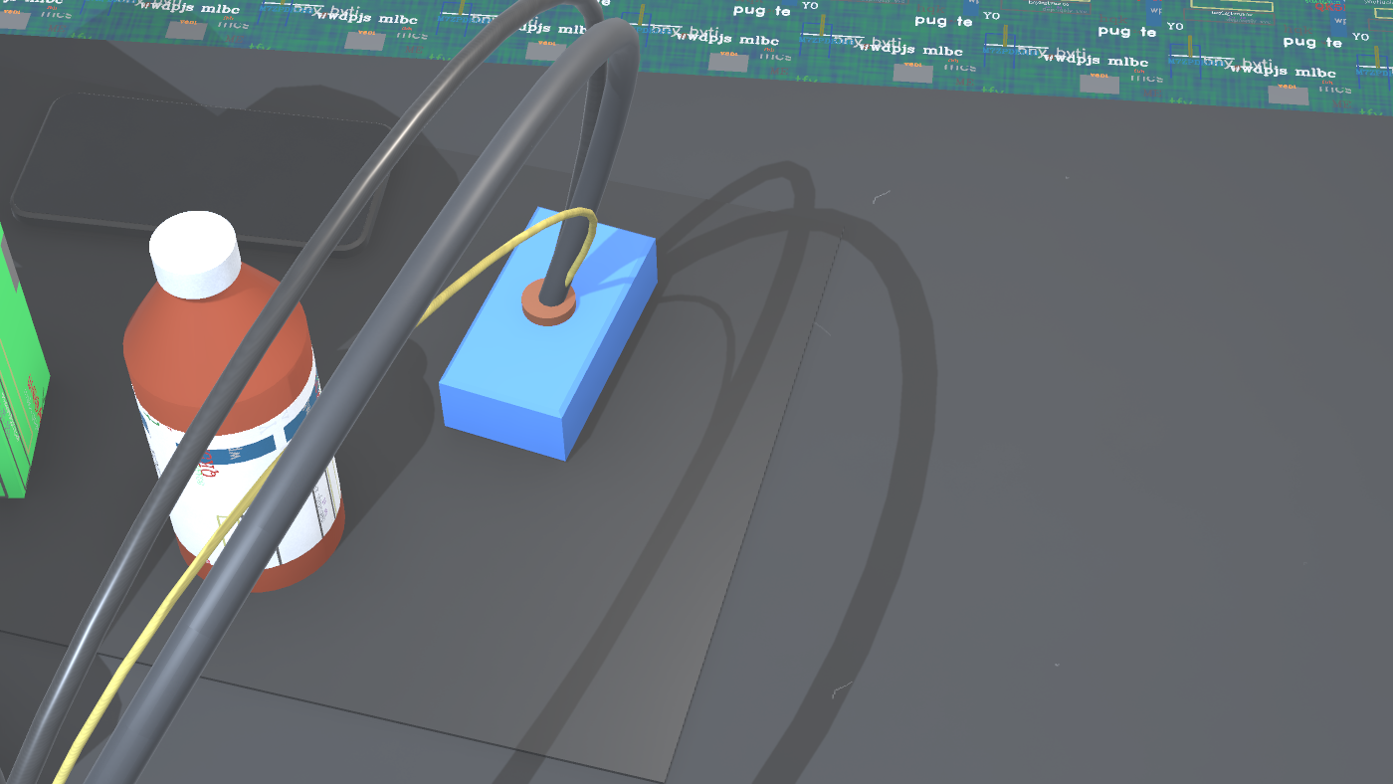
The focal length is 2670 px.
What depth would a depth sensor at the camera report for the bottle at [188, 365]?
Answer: 94.4cm, roughly.
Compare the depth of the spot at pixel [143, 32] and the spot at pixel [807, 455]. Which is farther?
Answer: The farther one is the spot at pixel [143, 32].
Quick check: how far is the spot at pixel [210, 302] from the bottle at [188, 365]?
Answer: It comes to 2.5cm.
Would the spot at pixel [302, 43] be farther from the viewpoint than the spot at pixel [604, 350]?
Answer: yep
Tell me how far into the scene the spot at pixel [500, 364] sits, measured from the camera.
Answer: I'd say 106.8cm.
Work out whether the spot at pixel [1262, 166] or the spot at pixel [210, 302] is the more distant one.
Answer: Farther: the spot at pixel [1262, 166]
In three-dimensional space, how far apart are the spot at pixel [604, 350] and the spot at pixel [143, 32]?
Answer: It comes to 158.8cm.
